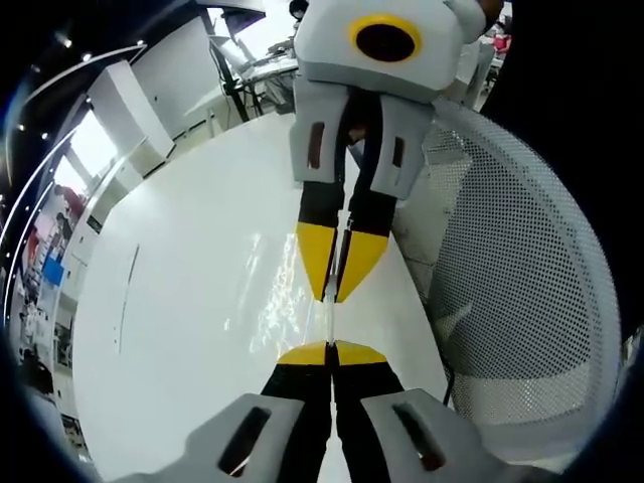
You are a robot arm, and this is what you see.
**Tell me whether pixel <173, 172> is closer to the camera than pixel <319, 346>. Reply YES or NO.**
NO

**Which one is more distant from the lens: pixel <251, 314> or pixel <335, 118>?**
pixel <251, 314>

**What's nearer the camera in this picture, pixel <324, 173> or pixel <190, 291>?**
pixel <324, 173>

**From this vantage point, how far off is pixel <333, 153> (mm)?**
approximately 111 mm

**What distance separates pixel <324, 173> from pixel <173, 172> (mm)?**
approximately 772 mm

